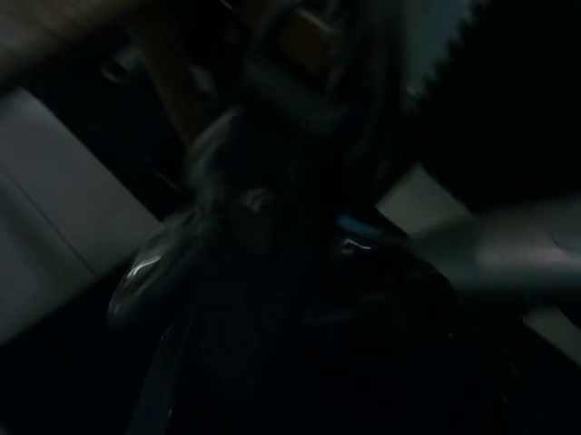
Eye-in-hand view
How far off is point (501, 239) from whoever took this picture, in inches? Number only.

10.9

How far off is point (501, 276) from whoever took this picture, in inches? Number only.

10.6

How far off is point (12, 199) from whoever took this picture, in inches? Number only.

37.9

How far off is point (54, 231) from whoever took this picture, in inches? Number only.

36.7

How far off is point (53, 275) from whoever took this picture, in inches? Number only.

34.6

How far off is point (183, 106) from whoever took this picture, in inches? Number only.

20.7

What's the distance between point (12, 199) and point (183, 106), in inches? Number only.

29.4

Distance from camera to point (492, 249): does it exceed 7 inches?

yes

